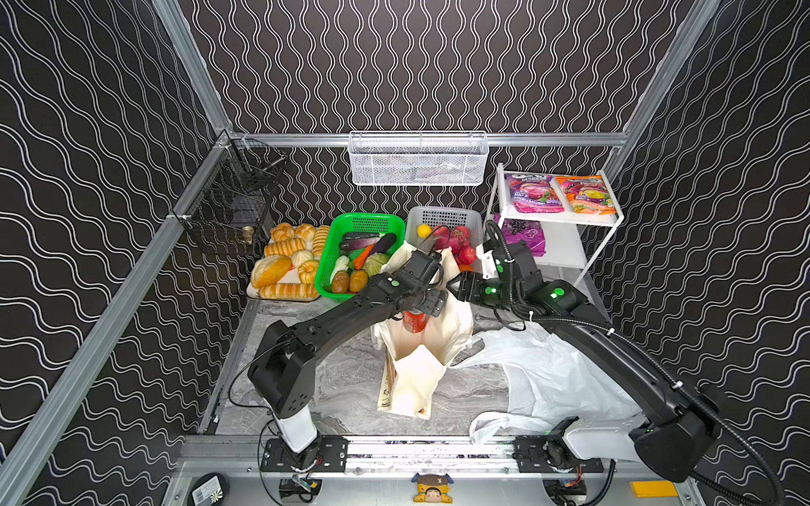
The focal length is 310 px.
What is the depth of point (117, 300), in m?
0.576
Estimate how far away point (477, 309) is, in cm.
102.0
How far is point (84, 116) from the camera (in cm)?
52.1
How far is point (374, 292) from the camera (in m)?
0.586
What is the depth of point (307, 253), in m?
1.116
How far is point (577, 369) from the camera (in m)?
0.859
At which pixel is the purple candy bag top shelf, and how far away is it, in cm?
(532, 194), 81.0 cm
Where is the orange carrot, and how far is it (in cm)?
(361, 259), 108.7 cm
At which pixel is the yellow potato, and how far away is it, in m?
(357, 277), 1.022 m
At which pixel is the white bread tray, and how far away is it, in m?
(292, 277), 1.103 m
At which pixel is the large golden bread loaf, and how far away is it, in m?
(267, 270), 1.039 m
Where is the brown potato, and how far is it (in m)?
(341, 279), 0.983 m
